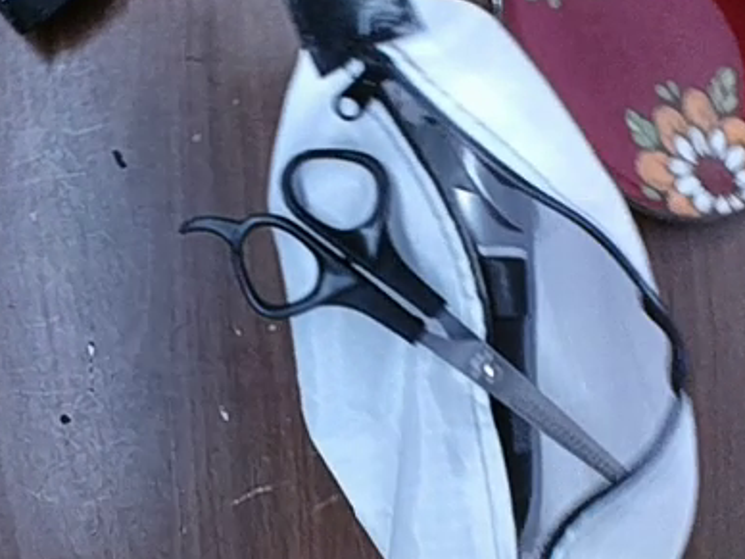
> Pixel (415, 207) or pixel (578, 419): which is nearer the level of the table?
pixel (415, 207)
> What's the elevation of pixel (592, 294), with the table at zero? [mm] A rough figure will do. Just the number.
100
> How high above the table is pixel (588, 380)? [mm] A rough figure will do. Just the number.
100
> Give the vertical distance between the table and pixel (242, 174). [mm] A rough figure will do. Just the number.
0
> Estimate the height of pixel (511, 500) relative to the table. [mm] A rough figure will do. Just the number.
94
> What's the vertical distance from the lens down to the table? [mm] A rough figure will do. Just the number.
238
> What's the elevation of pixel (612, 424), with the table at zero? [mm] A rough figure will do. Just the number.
103
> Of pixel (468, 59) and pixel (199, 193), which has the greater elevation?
pixel (468, 59)
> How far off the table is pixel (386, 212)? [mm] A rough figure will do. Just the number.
62
